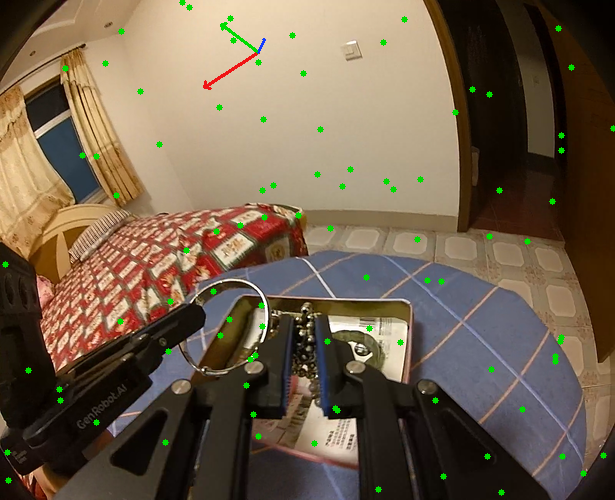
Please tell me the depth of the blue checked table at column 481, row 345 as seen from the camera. 168mm
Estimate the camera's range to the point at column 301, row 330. 118mm
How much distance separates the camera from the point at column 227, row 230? 552mm
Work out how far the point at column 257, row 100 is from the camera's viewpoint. 1179mm
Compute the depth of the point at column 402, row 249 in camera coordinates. 1213mm
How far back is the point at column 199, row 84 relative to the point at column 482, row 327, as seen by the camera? 1033mm
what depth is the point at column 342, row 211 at 1492mm
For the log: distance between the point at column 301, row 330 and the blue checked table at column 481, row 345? 186mm
